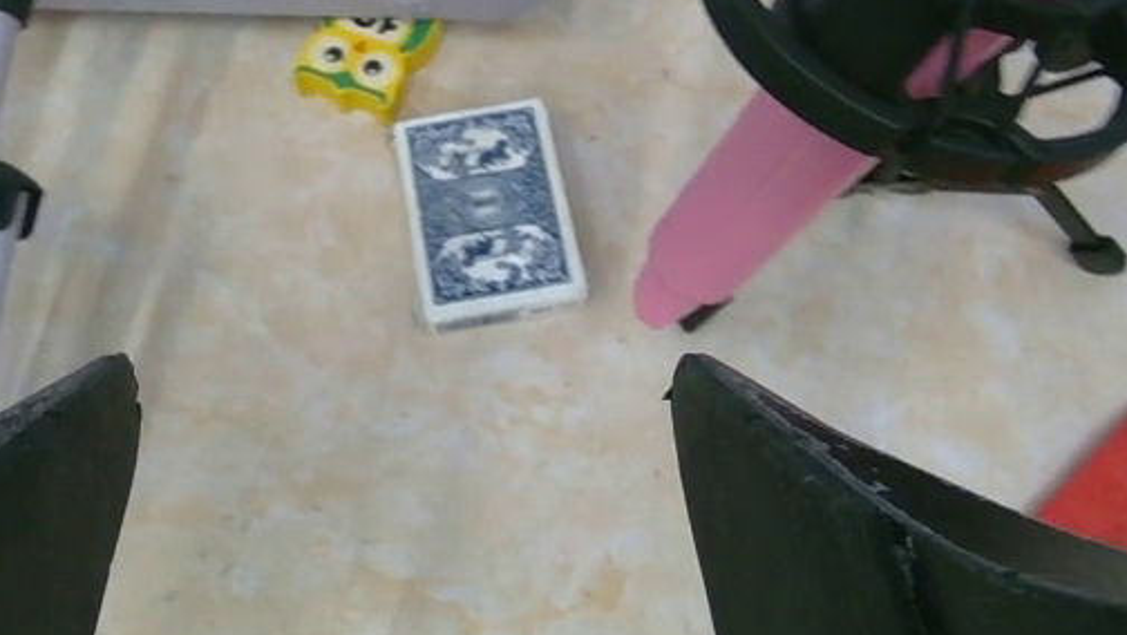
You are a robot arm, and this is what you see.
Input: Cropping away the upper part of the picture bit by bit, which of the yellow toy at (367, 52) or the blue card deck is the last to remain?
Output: the blue card deck
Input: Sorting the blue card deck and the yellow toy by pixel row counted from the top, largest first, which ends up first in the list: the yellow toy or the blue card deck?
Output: the blue card deck
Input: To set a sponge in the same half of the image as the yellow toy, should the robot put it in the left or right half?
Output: left
